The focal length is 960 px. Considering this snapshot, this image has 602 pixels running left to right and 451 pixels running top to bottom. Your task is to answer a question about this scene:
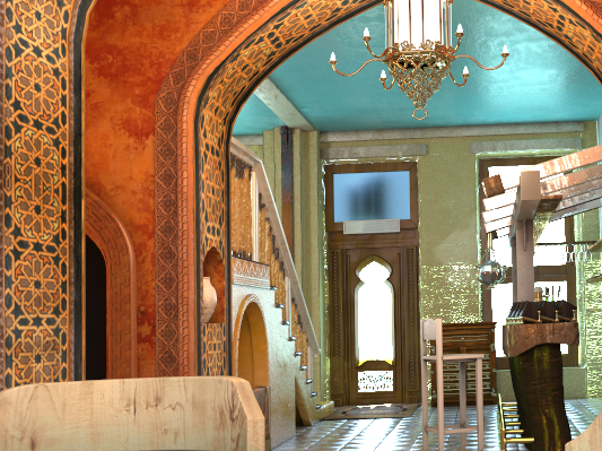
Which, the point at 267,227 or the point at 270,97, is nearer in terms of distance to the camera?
the point at 267,227

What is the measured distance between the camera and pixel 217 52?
7998mm

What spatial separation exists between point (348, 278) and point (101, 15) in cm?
825

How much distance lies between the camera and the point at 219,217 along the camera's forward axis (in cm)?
874

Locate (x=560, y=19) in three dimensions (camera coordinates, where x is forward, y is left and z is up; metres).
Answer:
(8.06, -2.18, 1.76)

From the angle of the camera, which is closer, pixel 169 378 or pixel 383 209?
pixel 169 378

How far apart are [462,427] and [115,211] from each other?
4.16 metres

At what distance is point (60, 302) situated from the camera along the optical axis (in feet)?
18.3

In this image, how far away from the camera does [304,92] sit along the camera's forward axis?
13.2 m

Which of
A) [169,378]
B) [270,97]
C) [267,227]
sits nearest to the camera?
[169,378]

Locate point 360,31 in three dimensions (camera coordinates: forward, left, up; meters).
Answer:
(10.50, -0.63, 2.08)

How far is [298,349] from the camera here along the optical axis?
493 inches

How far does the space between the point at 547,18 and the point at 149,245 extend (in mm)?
3842

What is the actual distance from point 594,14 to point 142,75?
144 inches

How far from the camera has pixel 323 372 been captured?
15458mm

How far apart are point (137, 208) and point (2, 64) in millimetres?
3063

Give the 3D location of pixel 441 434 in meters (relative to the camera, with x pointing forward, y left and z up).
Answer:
(9.24, -1.40, -2.04)

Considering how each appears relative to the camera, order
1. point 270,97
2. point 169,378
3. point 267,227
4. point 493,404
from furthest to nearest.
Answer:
point 493,404
point 270,97
point 267,227
point 169,378

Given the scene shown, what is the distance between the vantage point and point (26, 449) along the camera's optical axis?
7.29 ft

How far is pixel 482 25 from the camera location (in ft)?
33.6

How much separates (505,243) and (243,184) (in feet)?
21.2

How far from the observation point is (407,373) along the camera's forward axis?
50.3ft

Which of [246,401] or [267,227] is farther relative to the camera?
[267,227]
